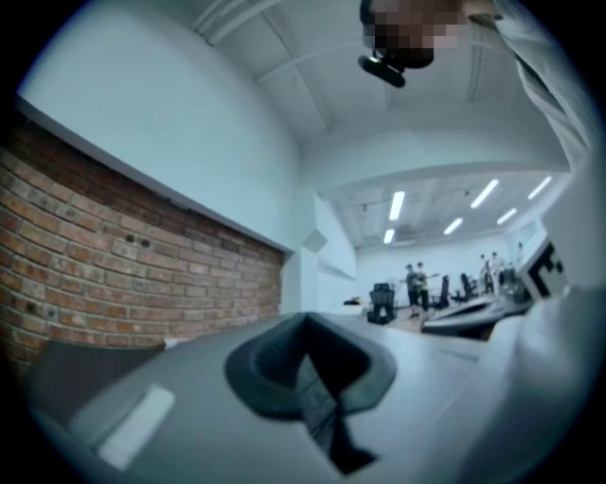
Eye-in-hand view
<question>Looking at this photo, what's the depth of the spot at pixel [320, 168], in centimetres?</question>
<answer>160.6</answer>
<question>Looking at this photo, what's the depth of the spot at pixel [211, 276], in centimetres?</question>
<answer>68.9</answer>
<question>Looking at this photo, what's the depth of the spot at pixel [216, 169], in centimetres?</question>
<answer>64.3</answer>
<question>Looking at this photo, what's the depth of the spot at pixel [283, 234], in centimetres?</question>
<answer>117.6</answer>
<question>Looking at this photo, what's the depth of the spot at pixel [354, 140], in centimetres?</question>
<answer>150.6</answer>
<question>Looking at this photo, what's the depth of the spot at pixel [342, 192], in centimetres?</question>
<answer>155.8</answer>
